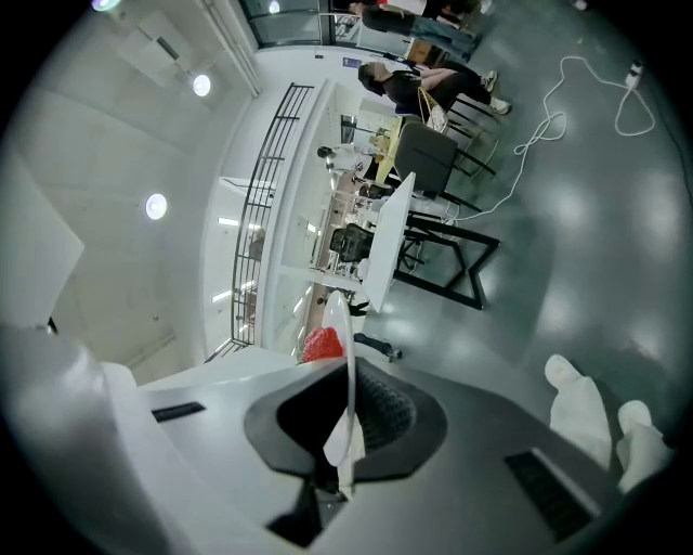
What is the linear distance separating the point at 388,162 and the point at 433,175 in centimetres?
118.0

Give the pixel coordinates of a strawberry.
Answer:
(322, 345)

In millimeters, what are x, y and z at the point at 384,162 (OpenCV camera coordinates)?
(467, -1536, 1897)

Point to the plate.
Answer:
(342, 324)

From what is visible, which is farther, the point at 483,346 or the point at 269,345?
the point at 269,345

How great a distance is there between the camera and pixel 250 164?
3556 millimetres

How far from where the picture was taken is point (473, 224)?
1133 mm

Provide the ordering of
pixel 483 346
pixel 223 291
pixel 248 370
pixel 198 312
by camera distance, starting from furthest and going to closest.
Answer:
pixel 223 291 > pixel 198 312 > pixel 248 370 > pixel 483 346

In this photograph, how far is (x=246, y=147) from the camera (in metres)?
3.45

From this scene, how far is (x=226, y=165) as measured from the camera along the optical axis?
351.0cm

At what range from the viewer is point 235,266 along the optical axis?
3.90 metres

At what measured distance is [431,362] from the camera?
124.7 centimetres

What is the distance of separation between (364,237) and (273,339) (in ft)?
13.11

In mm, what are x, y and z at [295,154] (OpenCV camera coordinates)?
(-1325, -2974, 3315)

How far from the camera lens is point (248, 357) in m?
1.98

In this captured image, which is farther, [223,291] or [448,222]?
[223,291]

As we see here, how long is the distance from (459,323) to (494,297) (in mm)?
341

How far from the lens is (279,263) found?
3.78 metres

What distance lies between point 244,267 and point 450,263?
4.64m
